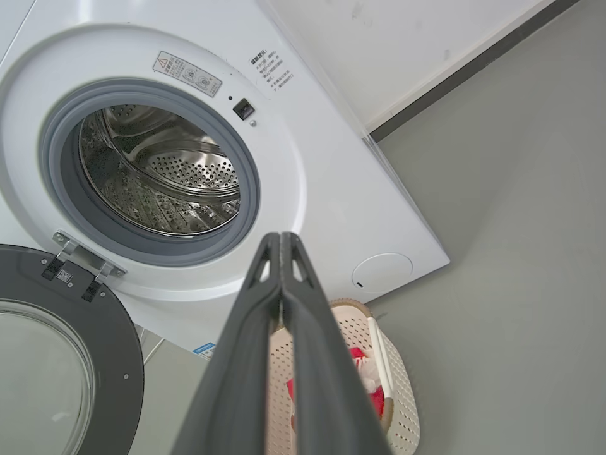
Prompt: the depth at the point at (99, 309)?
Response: roughly 530 mm

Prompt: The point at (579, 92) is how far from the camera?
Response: roughly 690 mm

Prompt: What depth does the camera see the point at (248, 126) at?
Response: roughly 432 mm

